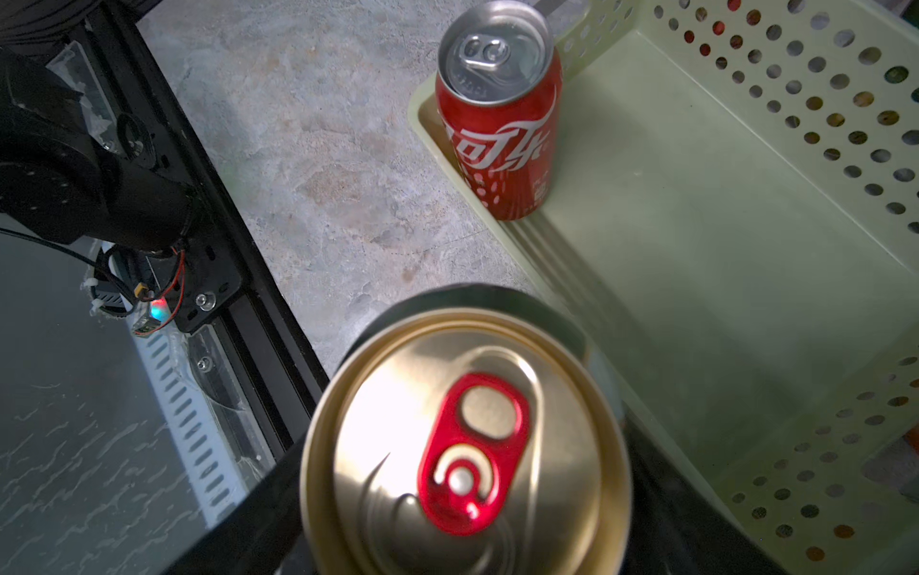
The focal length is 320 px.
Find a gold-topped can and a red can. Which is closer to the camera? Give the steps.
Gold-topped can: at (467, 458), depth ~ 6.3 cm
Red can: at (499, 64), depth ~ 16.1 cm
Depths: 6.3 < 16.1
Closer: gold-topped can
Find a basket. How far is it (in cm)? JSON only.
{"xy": [719, 236], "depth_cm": 22.9}
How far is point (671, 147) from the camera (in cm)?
25.0
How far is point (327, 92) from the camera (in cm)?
32.4
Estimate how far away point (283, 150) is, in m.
0.316
